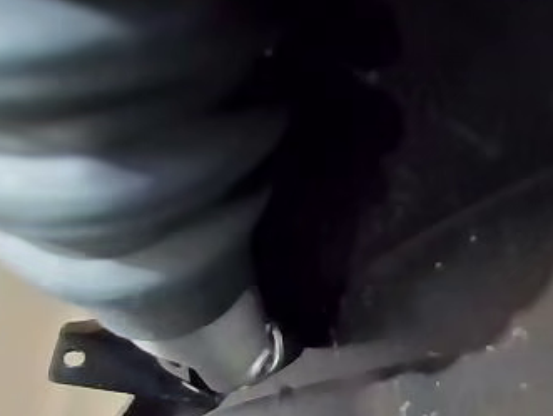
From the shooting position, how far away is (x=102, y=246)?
69 mm

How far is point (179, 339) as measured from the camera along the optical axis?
0.261ft

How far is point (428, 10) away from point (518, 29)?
0.042 ft

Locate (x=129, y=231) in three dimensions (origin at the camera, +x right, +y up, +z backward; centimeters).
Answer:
(-1.8, -0.3, -6.8)

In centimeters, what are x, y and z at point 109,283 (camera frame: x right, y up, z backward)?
(-2.1, -1.0, -7.2)

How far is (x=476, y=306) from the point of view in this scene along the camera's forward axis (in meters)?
0.08

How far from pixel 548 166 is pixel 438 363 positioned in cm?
3.4

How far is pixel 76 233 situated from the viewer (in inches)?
2.63

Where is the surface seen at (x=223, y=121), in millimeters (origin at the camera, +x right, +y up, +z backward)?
(-6, 10, -66)

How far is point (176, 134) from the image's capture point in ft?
0.21

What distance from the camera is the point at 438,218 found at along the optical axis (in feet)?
0.27

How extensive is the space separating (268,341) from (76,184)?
1.74 inches

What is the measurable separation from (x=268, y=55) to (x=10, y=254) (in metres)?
0.04

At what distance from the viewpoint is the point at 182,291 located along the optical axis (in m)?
0.07

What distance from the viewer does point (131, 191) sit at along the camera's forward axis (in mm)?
64

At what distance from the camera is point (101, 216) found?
0.07 m
